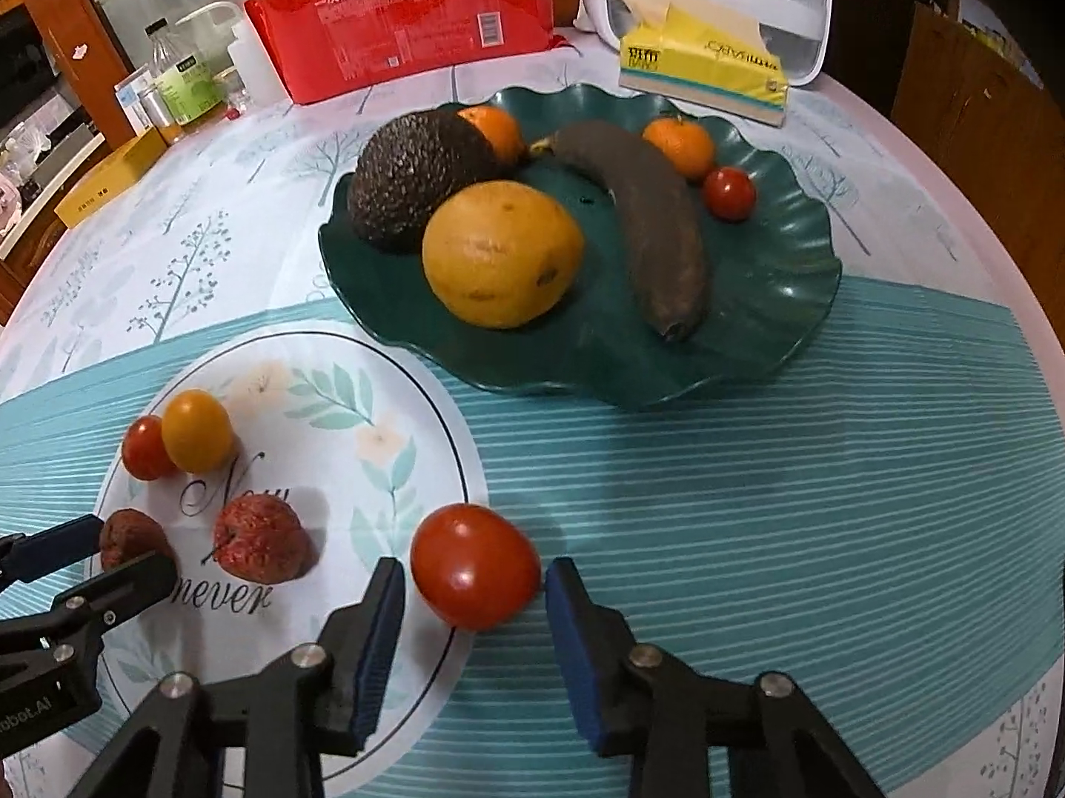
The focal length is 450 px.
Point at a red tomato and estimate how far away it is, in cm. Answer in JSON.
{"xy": [475, 566], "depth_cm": 10.9}
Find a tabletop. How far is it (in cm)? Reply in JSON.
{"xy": [770, 535], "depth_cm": 12.2}
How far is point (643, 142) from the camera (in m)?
0.160
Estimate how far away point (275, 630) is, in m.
0.136
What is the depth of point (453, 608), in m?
0.111
